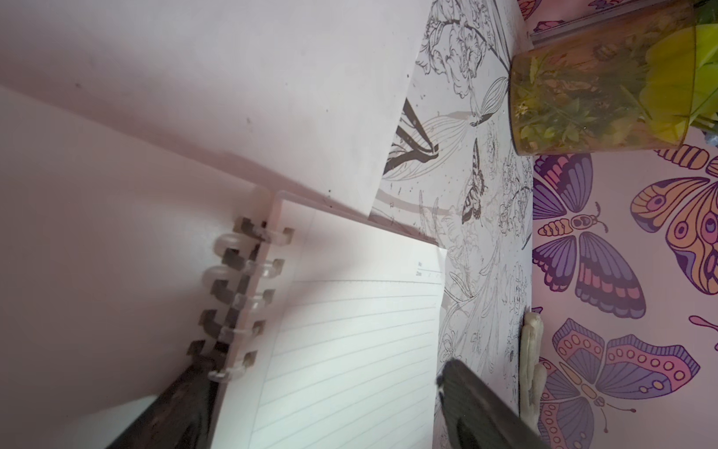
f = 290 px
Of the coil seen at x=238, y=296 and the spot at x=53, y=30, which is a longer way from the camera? coil seen at x=238, y=296
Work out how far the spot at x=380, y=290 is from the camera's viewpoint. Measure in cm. 15.8
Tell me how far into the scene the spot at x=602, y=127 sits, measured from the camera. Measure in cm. 40.6
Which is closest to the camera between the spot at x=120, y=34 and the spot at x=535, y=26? spot at x=120, y=34
